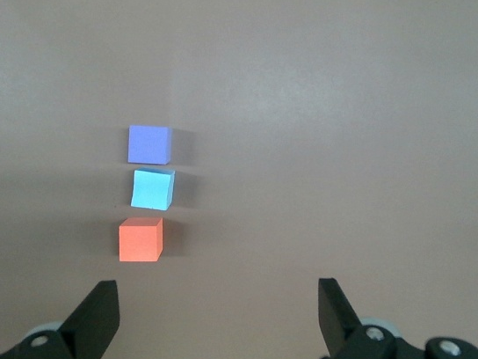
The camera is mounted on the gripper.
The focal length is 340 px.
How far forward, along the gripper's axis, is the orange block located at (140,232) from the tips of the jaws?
Approximately 0.391m
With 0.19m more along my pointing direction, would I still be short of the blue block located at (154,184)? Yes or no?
Yes
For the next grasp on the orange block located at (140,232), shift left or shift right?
Left
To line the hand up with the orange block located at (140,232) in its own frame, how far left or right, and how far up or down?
Left: 0.153m; down: 0.104m
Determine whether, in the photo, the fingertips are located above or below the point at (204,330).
Above
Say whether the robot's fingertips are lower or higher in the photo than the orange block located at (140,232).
Lower
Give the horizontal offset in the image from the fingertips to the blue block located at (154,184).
Left: 0.128m
